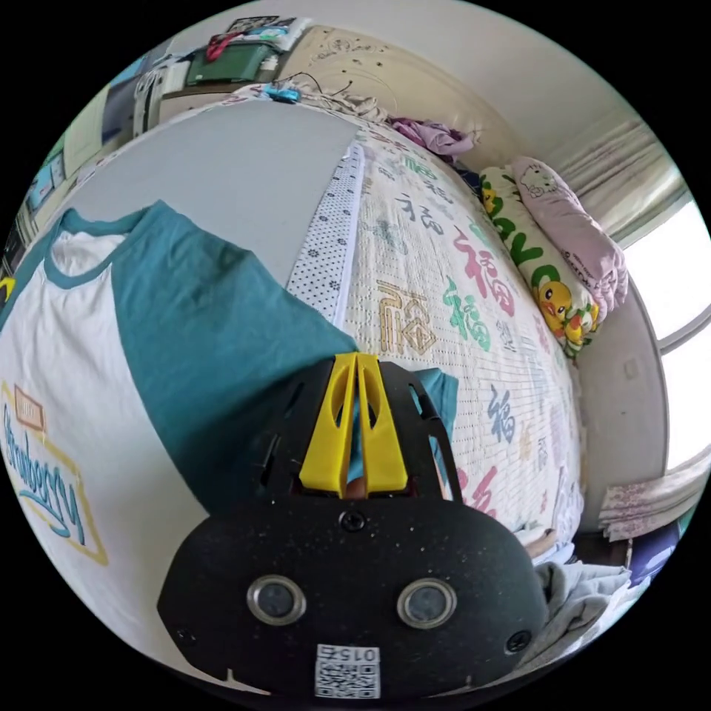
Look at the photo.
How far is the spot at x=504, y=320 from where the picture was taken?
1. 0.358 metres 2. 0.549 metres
1
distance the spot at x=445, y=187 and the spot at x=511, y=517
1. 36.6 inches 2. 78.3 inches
1
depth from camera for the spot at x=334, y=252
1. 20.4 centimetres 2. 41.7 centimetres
1
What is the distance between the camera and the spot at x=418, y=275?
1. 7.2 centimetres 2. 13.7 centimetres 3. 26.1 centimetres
3
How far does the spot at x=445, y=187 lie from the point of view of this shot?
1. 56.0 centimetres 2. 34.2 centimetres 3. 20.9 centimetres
1
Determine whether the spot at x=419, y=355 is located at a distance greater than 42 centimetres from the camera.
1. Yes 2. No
2
